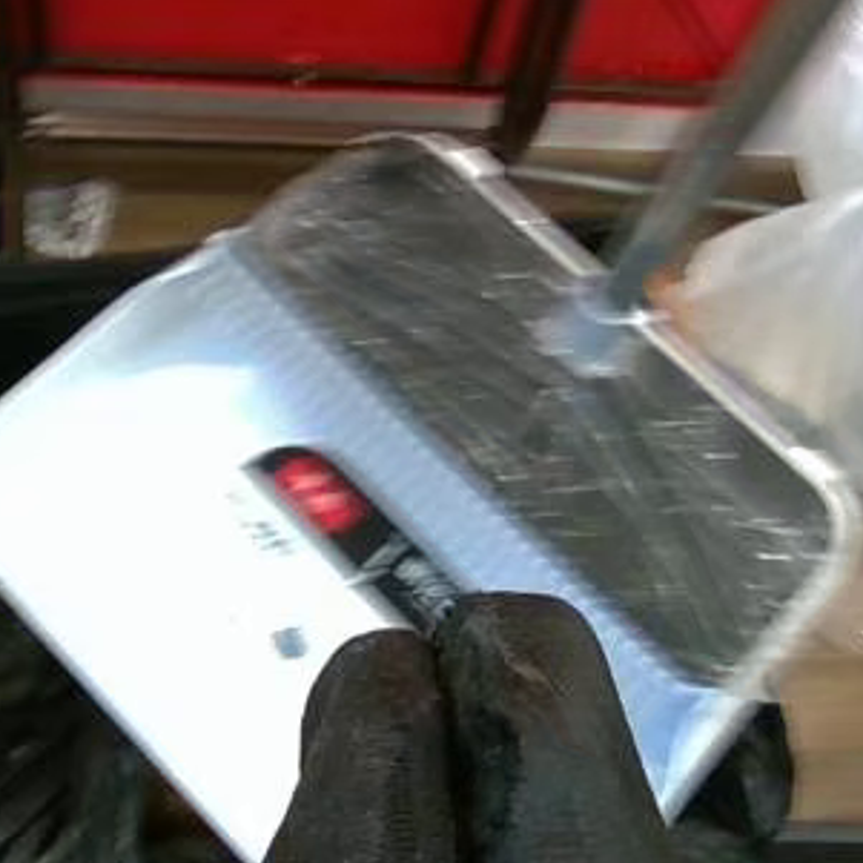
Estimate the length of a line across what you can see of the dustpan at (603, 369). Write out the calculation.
Real span ≈ 20.6 cm
Opposite edges: (451, 141), (789, 649)
Span in the image = √((789 - 451)² + (649 - 141)²) = 610 px
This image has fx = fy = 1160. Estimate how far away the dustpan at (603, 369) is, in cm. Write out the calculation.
Distance = focal length · real span / span in the image = 1160 · 20.6 / 610 = 39.2 cm
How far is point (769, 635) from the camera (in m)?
0.356
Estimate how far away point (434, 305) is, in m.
0.388
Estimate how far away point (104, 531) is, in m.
0.368
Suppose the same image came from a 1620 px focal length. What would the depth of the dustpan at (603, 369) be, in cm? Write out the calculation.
Distance = focal length · real span / span in the image = 1620 · 20.6 / 610 = 54.7 cm
